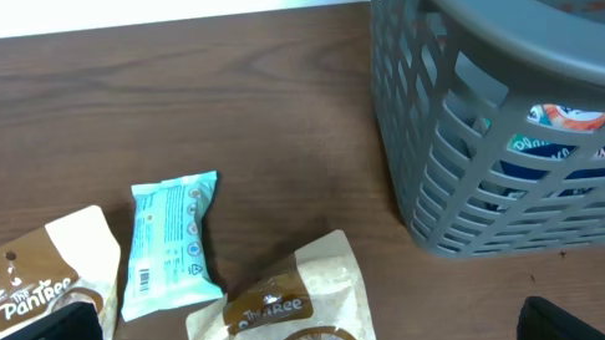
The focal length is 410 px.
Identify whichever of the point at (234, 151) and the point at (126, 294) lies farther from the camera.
The farther one is the point at (234, 151).
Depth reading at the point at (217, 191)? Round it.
It's 0.41 metres away.
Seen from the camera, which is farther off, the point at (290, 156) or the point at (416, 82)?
The point at (290, 156) is more distant.
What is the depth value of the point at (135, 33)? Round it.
Depth: 0.54 metres.
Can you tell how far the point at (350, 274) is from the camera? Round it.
Roughly 0.31 metres from the viewpoint.
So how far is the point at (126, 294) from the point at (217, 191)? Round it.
That's roughly 0.13 metres.
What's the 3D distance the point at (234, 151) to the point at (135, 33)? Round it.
About 0.25 metres.
